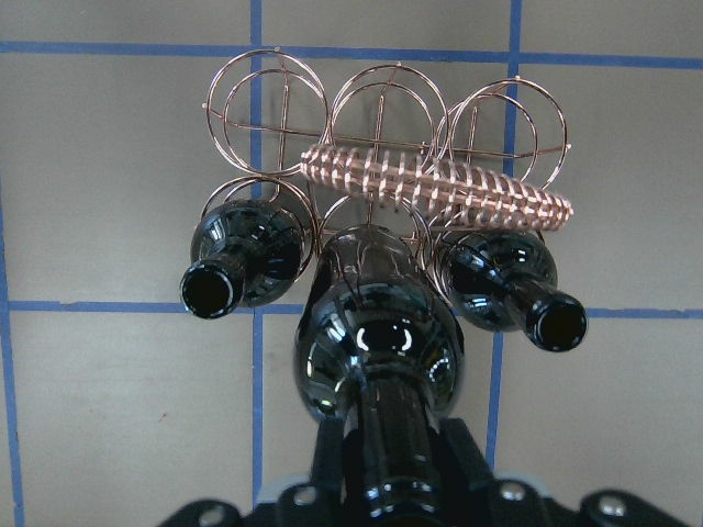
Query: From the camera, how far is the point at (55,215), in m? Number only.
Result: 0.480
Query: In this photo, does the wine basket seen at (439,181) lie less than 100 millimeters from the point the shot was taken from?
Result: Nope.
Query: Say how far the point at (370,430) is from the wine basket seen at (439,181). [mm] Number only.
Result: 81
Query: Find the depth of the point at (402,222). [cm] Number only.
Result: 48.6
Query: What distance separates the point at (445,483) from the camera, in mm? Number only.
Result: 122
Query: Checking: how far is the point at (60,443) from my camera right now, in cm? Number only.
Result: 51.1
